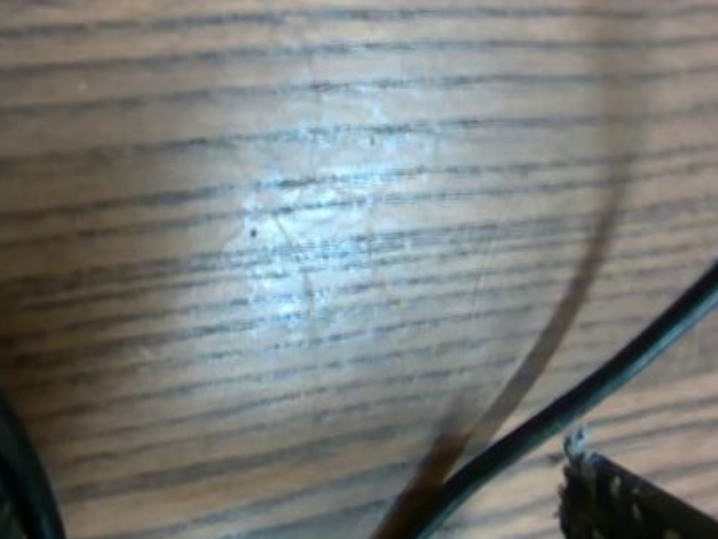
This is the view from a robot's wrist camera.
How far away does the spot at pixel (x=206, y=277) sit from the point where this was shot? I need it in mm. Depth: 98 mm.
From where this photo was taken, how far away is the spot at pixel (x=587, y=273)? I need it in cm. Its depth is about 12.4 cm.
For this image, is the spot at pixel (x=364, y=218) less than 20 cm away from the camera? Yes
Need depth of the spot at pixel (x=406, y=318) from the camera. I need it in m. Somewhere near 0.111 m.
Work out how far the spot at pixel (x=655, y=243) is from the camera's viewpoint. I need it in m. Estimated at 0.130 m.
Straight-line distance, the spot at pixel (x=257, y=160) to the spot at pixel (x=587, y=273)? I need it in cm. roughly 7.2 cm
